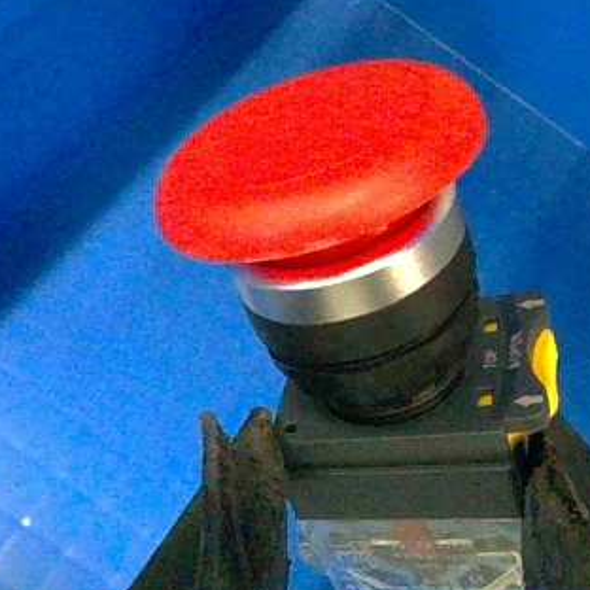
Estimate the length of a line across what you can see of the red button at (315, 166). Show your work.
Real size: about 3.6 cm
Endpoints: (160, 221), (481, 108)
Size in pixels = sqrt((481 - 160)^2 + (221 - 108)^2) = 340 px
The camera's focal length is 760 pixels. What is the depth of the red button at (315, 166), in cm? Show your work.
Distance = focal length * real size / size in pixels = 760 * 3.6 / 340 = 8.0 cm
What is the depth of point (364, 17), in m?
0.474
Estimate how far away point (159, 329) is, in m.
0.342
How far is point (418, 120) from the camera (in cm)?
7.8
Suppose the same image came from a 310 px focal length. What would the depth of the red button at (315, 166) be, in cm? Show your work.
Distance = focal length * real size / size in pixels = 310 * 3.6 / 340 = 3.3 cm
